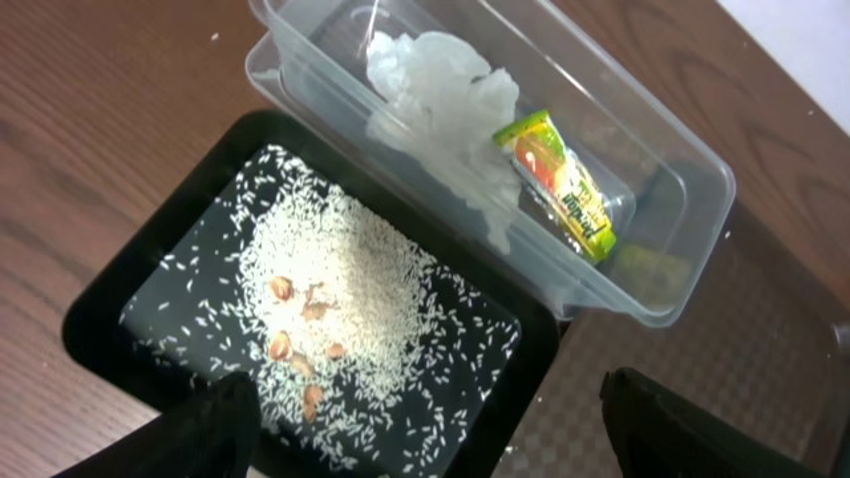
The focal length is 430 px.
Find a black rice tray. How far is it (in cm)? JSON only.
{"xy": [391, 340], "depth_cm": 31.9}
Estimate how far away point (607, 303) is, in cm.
28.8
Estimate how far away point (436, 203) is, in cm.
32.1
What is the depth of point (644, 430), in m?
0.077
